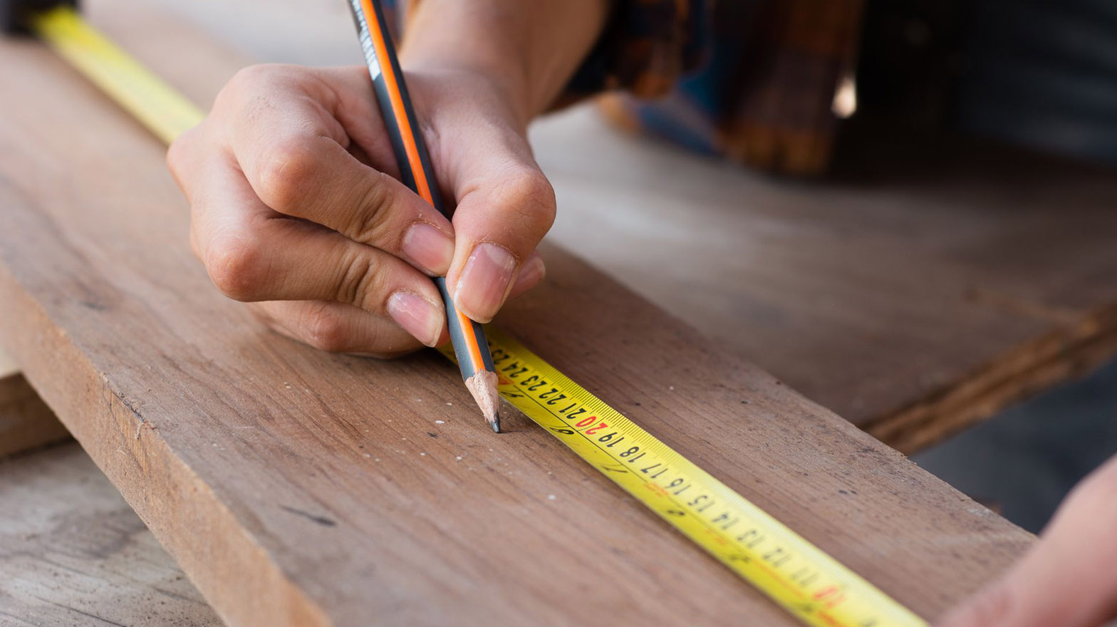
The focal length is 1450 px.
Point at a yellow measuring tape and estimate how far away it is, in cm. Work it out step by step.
Position in the image: (568, 412)
Opposite edges: (39, 16), (917, 626)
Apparent size = sqrt((917 - 39)**2 + (626 - 16)**2) = 1069 px
True size ~ 30.0 cm
Distance from the camera = focal length * true size / apparent size = 1450 * 30.0 / 1069 = 40.7 cm
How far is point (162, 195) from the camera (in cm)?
57.9
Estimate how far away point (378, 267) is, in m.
0.446
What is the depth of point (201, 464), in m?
0.398
